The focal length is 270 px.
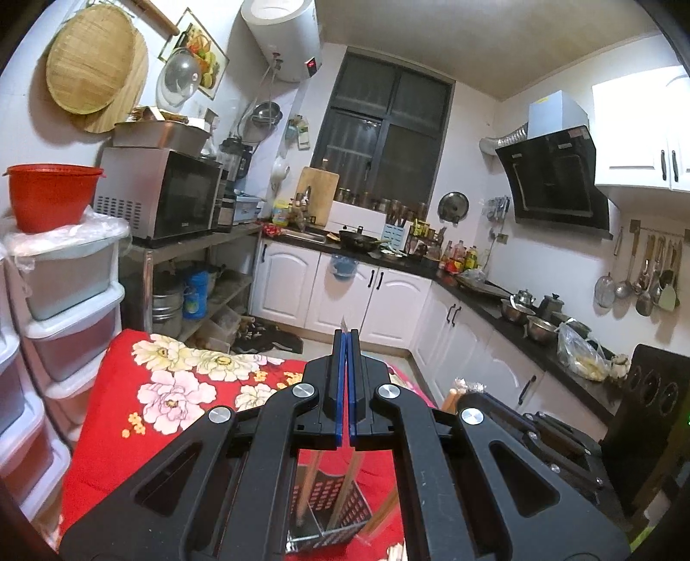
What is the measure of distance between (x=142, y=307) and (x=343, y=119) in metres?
2.350

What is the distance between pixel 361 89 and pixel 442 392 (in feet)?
8.685

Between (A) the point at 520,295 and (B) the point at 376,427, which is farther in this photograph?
(A) the point at 520,295

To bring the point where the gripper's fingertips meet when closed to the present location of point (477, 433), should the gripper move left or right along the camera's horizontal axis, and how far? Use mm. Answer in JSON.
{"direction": "right", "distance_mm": 36}

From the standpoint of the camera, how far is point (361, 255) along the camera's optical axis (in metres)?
1.801

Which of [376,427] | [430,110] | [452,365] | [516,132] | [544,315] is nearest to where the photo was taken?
[376,427]

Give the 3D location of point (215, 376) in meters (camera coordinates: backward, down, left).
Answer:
(-0.495, 0.217, 0.277)

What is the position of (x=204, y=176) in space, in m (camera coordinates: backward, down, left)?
(-0.812, -0.354, 0.499)

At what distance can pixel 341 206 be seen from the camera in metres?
2.257

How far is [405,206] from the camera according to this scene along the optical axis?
2318mm

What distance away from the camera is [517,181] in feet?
4.882

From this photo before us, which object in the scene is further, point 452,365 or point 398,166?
point 398,166

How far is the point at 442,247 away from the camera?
225.8cm

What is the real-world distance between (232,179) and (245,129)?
0.896 meters

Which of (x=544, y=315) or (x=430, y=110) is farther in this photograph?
(x=430, y=110)

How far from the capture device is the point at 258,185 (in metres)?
1.876

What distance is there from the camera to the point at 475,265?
2.051 metres

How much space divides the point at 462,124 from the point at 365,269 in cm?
178.5

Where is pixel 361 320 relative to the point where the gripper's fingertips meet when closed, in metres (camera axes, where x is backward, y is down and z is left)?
(-1.780, 0.292, -0.126)

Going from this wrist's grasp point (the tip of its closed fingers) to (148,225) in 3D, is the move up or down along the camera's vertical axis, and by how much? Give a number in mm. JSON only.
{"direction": "up", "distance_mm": 175}

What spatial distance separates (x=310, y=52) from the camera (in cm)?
132.1

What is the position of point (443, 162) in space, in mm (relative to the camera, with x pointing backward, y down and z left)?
(-2201, -1053, -920)

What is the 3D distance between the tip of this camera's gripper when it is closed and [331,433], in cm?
6.6

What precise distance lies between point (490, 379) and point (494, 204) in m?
1.677

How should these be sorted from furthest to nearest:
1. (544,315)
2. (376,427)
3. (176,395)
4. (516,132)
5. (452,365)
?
(516,132)
(452,365)
(544,315)
(176,395)
(376,427)

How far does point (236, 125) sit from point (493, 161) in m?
2.287

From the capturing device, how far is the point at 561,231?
1232 millimetres
